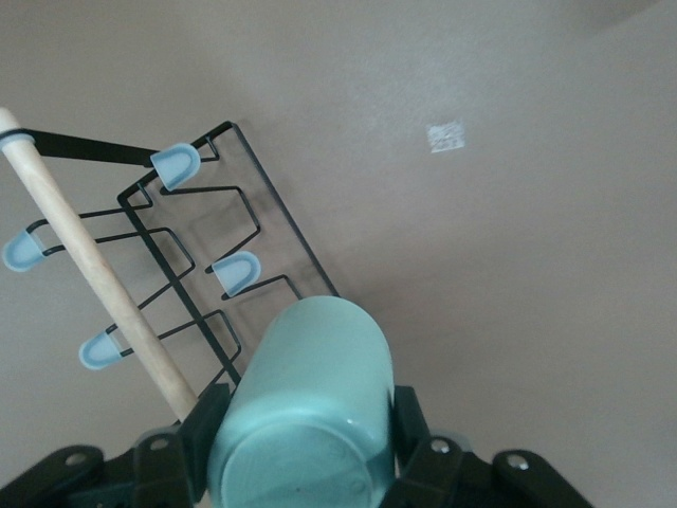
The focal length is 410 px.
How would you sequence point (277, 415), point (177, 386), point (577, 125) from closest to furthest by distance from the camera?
point (277, 415) → point (177, 386) → point (577, 125)

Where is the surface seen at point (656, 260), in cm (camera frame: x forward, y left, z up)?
(34.1, -26.5, -0.4)

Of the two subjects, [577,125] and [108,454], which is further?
[108,454]

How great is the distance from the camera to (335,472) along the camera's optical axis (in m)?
0.113

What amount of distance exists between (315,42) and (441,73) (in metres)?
0.108

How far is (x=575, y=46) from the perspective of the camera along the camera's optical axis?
32.2 centimetres

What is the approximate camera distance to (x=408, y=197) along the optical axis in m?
0.355

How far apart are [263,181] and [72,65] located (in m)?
0.203

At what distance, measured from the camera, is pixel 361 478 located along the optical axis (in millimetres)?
114

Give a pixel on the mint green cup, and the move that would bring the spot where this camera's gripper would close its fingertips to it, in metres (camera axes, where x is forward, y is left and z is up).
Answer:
[307,413], offset (-0.050, -0.001, 0.016)

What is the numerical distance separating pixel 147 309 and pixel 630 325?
0.445 meters

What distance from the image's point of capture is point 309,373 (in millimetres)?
129

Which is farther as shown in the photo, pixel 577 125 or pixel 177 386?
pixel 577 125

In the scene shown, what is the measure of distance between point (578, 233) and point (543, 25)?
0.170 meters

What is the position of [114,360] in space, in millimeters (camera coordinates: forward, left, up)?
(242, 135, -62)

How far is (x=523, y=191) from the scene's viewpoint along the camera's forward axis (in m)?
0.344

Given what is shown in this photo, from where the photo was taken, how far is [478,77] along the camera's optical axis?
333mm

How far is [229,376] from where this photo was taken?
1.321ft
